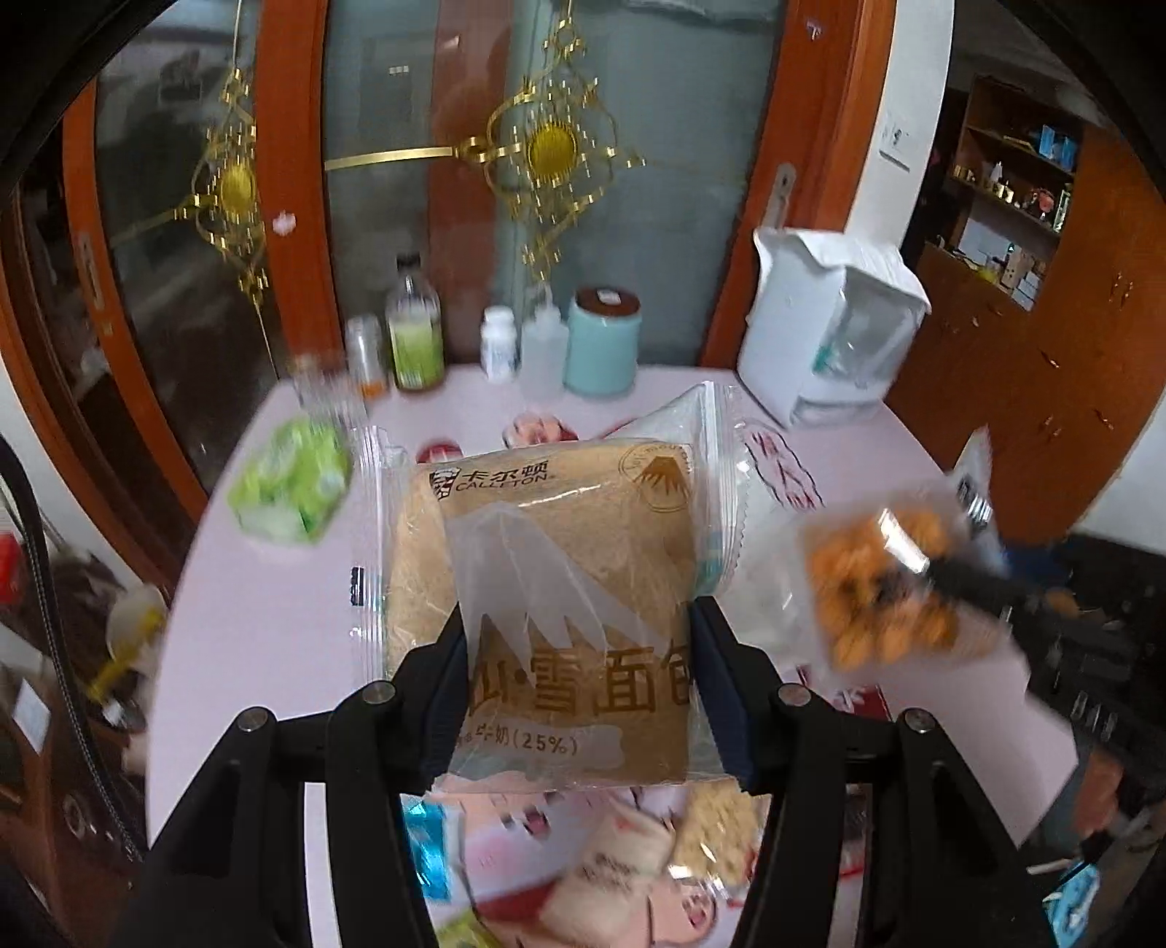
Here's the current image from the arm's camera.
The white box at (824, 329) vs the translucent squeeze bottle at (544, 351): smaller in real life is the translucent squeeze bottle.
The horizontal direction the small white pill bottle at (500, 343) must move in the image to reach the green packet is left.
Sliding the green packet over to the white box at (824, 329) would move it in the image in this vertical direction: up.
